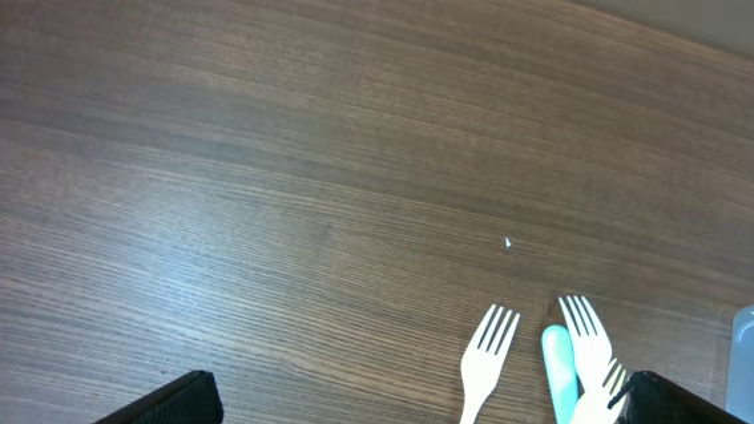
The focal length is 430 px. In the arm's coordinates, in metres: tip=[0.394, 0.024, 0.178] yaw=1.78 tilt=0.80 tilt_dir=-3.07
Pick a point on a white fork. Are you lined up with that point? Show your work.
White fork: at (486, 352)
Where the gripper would land if lowered straight down: (381, 390)
Offset right in the image: about 0.068 m
Offset up in the image: about 0.025 m
Image right, in the arm's axes = (cos(yaw), sin(yaw)) = (cos(1.78), sin(1.78)) = (-0.208, 0.978)
Image up, in the arm's axes = (-sin(yaw), cos(yaw)) = (-0.978, -0.208)
Move = offset right * image right + offset up * image up = 0.068 * (-0.208, 0.978) + 0.025 * (-0.978, -0.208) = (-0.039, 0.061) m
Target = tip + move = (0.394, 0.024) + (-0.039, 0.061) = (0.355, 0.085) m
Distance to move = sqrt((-0.039)^2 + 0.061^2) = 0.072 m
Lined up (within 0.02 m)? 0.072 >= 0.02, so no
